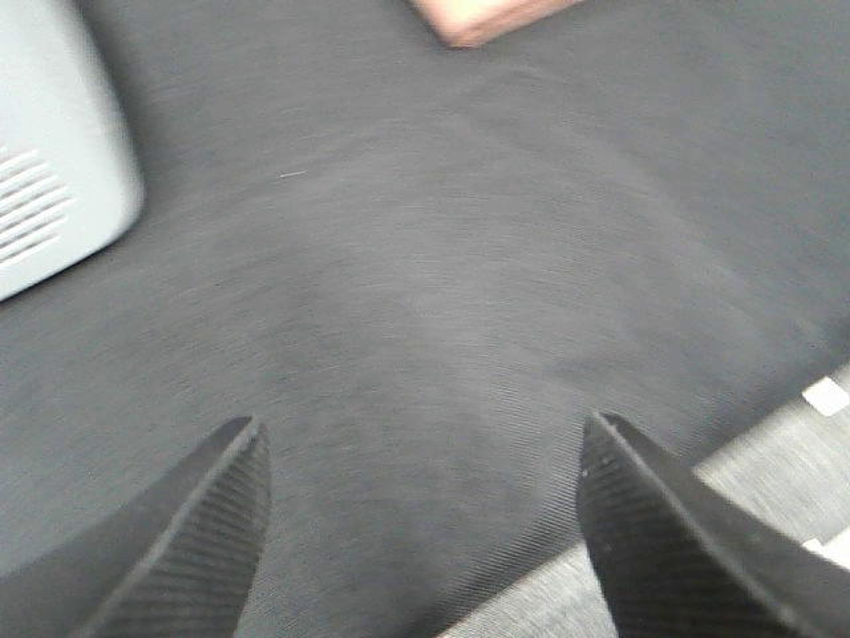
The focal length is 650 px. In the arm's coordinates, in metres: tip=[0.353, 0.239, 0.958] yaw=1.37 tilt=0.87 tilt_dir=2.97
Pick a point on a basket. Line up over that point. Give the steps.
Basket: pixel (60, 160)
Going straight down, the gripper lands at: (424, 582)
Gap right in the picture: about -0.191 m
Gap up in the picture: about 0.195 m
Picture right, in the arm's axes = (cos(yaw), sin(yaw)) = (cos(1.37), sin(1.37)) = (0.199, 0.980)
Picture up, in the arm's axes = (-sin(yaw), cos(yaw)) = (-0.980, 0.199)
Move = gap right * picture right + gap up * picture up = -0.191 * (0.199, 0.980) + 0.195 * (-0.980, 0.199) = (-0.229, -0.148) m
Target = tip + move = (0.353, 0.239) + (-0.229, -0.148) = (0.124, 0.091) m
Distance to move = sqrt((-0.229)^2 + (-0.148)^2) = 0.273 m
Lined up before moving (within 0.02 m)? 0.273 >= 0.02, so no
